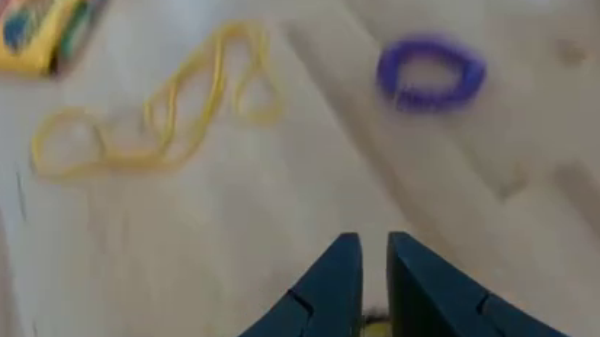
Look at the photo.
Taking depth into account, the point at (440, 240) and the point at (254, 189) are 93 millimeters apart.
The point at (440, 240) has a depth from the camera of 211 millimeters.
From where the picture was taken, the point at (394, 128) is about 241 millimeters away.
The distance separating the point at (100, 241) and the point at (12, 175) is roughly 72 millimeters.
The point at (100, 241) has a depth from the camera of 238 millimeters.
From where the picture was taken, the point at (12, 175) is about 267 millimeters away.
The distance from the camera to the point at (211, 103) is 266 millimeters.
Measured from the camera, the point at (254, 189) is 238 millimeters away.
